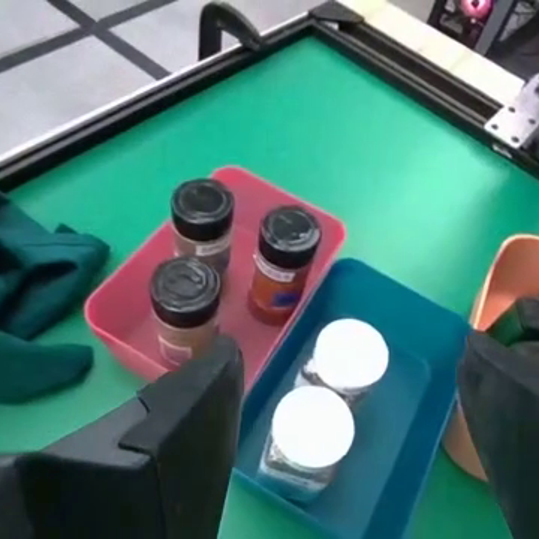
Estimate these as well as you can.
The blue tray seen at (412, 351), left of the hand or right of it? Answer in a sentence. Measured against the claw, the blue tray seen at (412, 351) lies right.
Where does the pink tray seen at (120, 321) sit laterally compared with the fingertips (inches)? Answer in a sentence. The left/right displacement of the pink tray seen at (120, 321) relative to the tool tip is 6.1 inches to the left.
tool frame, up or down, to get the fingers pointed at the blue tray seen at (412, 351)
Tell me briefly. It's down.
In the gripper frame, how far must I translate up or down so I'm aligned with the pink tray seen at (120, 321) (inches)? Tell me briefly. It's 4.3 inches down in the gripper's frame.
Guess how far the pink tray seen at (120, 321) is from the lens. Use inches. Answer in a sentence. The pink tray seen at (120, 321) is at a depth of 15.0 inches.
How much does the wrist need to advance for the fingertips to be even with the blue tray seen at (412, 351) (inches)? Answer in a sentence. The fingertips would draw even with the blue tray seen at (412, 351) after a forward move of 11.0 inches.
